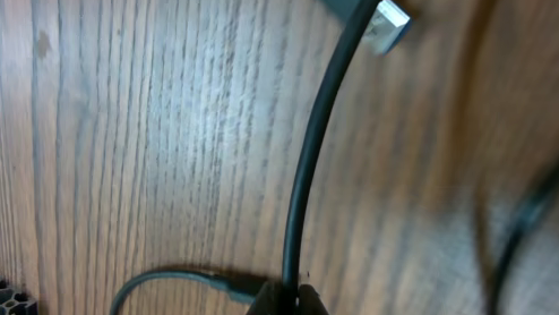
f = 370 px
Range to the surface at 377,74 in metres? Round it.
That's 0.11 m.
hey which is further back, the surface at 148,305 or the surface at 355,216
Probably the surface at 148,305.
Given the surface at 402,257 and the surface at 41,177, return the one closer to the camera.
The surface at 402,257, I think.
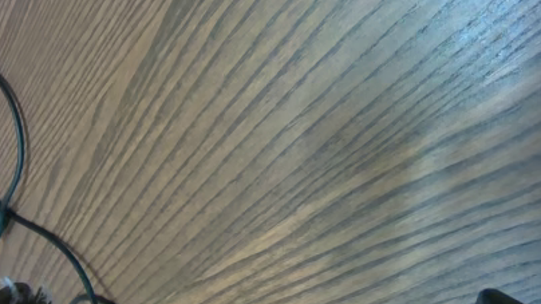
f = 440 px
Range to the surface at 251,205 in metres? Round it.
That's 0.22 m.
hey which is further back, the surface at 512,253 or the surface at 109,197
Probably the surface at 109,197.
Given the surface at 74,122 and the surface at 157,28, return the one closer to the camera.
The surface at 157,28, I think.
